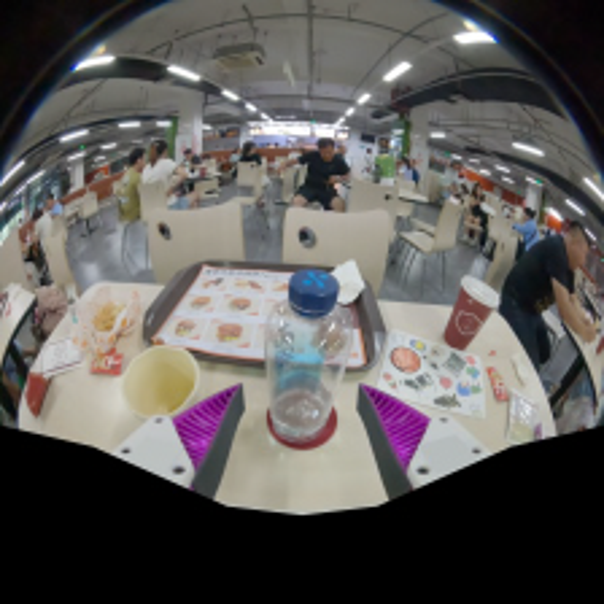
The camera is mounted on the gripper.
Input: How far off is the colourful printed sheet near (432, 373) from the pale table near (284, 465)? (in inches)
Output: Measured in 3D, the distance from the pale table near (284, 465) to the colourful printed sheet near (432, 373) is 11 in.
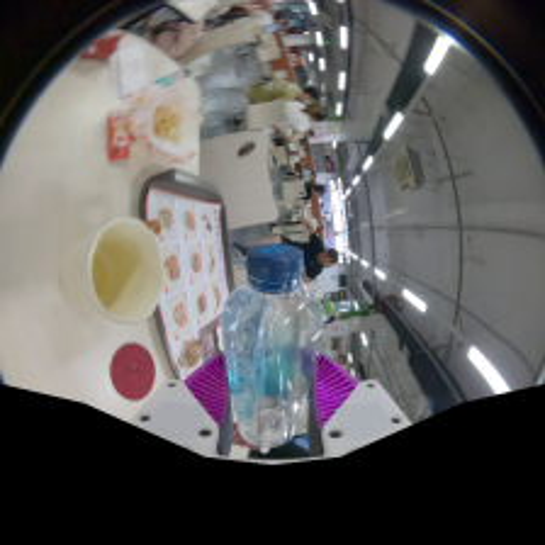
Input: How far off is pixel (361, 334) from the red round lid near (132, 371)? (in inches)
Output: Measured in 3D, the distance from the red round lid near (132, 371) to pixel (361, 334) is 296 in.
